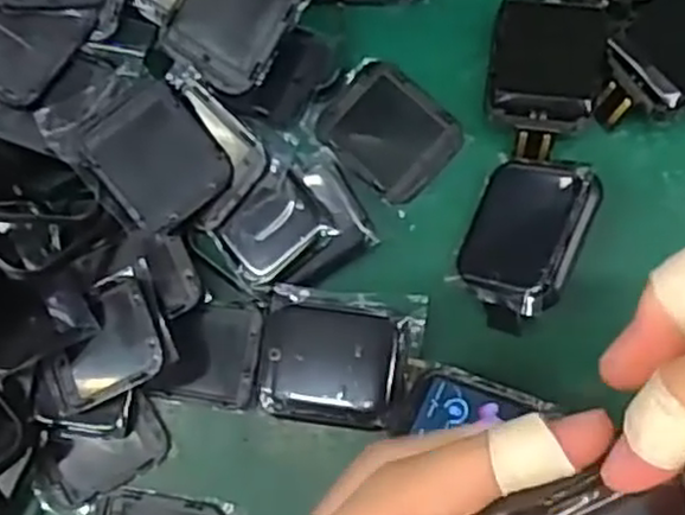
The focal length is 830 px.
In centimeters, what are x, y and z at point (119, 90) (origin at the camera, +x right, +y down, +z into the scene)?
(-6.7, -4.9, 25.6)

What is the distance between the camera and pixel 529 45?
29.3cm

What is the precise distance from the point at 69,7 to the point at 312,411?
13.6cm

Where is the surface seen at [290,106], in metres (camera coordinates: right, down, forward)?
(-0.016, -0.046, 0.260)

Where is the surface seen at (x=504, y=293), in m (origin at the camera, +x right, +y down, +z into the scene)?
(0.046, 0.011, 0.236)

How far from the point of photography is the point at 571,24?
29.0 centimetres

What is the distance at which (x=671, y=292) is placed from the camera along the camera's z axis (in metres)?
0.155

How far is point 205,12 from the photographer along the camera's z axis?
10.31 inches

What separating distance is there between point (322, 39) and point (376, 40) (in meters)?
0.017

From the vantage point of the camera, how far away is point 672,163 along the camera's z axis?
258 mm

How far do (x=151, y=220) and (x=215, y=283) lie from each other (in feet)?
0.087

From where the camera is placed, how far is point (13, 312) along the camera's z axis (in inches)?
9.65

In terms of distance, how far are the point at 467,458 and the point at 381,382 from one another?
8.3cm

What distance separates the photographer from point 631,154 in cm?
25.8

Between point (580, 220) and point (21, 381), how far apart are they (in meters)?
0.175

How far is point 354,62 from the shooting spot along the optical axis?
269mm

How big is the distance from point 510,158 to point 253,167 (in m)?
0.079

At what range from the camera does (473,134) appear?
10.37 inches
